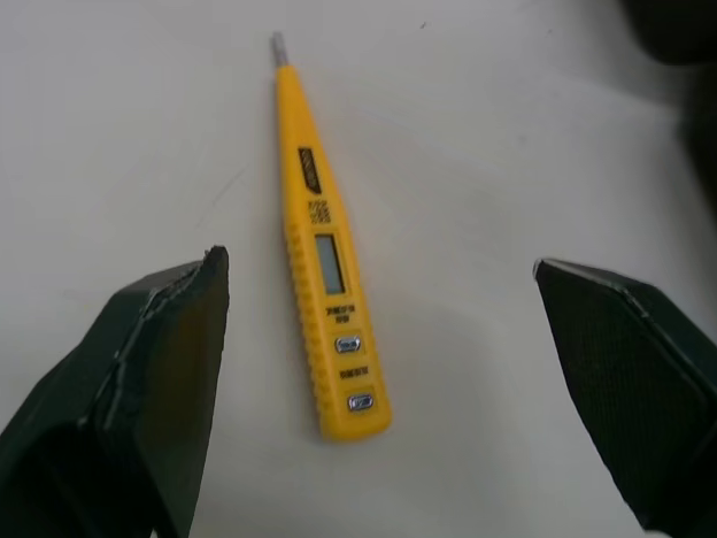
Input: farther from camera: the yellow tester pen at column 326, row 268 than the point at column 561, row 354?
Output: Yes
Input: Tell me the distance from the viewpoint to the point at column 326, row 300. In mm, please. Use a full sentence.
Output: The point at column 326, row 300 appears at a camera distance of 136 millimeters.
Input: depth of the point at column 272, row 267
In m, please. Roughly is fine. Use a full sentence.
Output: The point at column 272, row 267 has a depth from the camera of 0.15 meters.
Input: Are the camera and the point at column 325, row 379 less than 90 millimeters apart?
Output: No
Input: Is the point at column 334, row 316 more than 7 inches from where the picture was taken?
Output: No
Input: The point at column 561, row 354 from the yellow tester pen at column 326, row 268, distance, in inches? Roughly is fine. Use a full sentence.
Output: The distance separating the point at column 561, row 354 and the yellow tester pen at column 326, row 268 is roughly 3 inches.
